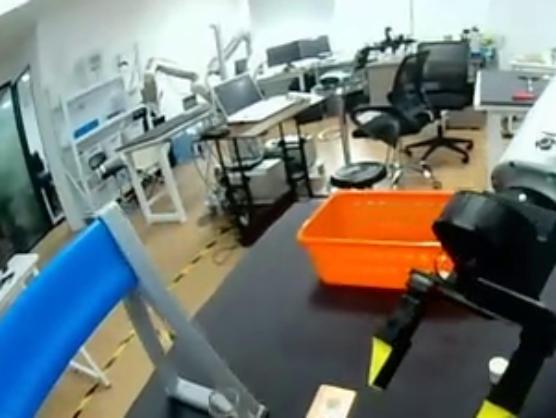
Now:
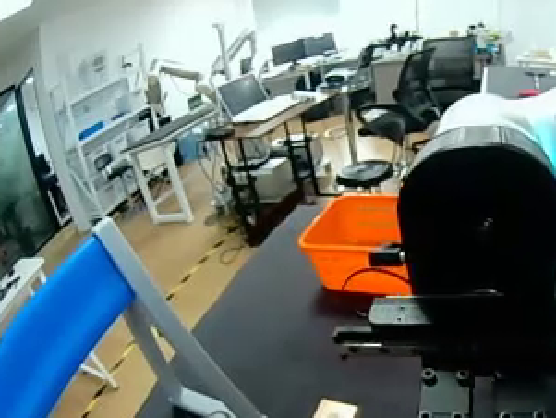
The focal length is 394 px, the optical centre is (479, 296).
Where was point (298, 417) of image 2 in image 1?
[296, 402]
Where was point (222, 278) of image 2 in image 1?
[216, 276]
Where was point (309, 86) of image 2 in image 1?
[303, 87]
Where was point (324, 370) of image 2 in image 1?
[320, 361]
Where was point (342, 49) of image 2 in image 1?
[337, 51]
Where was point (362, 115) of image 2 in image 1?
[357, 117]
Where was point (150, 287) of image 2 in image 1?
[152, 272]
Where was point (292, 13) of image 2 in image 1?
[288, 15]
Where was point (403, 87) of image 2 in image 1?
[398, 90]
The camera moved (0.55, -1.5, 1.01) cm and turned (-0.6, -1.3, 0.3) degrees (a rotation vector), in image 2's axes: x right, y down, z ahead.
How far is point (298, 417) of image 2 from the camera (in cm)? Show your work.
Match in image 1: (296, 402)
Lens distortion: too large to triangulate
Depth by eye ≈ 39.6 cm
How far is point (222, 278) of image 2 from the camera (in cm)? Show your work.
Match in image 1: (216, 276)
Lens distortion: too large to triangulate
Depth by eye ≈ 185.8 cm
